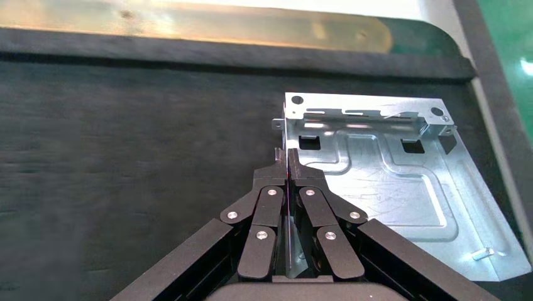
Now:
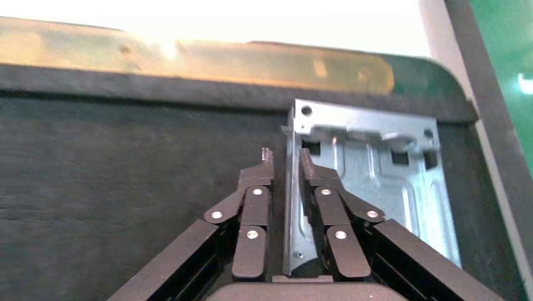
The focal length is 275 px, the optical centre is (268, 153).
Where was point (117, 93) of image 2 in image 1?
[122, 55]
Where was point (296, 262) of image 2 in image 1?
hidden
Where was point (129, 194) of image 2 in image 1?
[136, 149]
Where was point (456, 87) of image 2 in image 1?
[453, 47]
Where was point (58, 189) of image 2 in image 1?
[69, 145]
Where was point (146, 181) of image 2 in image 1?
[153, 137]
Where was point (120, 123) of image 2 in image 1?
[125, 84]
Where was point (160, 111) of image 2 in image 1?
[164, 72]
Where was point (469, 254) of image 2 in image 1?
hidden
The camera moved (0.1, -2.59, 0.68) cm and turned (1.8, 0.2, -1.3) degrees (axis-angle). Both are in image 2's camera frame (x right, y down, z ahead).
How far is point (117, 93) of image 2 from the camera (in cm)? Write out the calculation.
Match in image 1: (122, 55)
Lens distortion: small
Corrected for the turn = (122, 55) rotated by (-1.8, -0.2, 1.3) degrees = (124, 61)
Parallax in y = 61 - 93 = -32 px
Pixels from centre = 61 - 153 = -92 px
Depth = (focal length * move down - pixels from centre * move ahead) / parallax = (275 * (-2.59) - (-92) * 0.68) / (-32) = (-712.25 - (-62.56)) / (-32) = -649.69 / (-32) = 20.3 cm
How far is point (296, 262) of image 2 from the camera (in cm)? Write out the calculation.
Match in image 1: hidden, so can't triangulate
Depth ~ 14.8 cm
